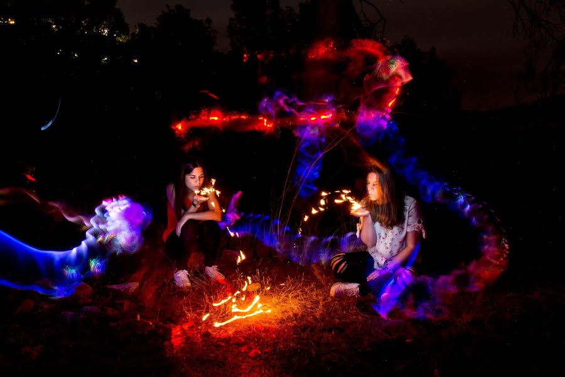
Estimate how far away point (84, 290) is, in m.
4.973
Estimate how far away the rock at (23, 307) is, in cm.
459.4
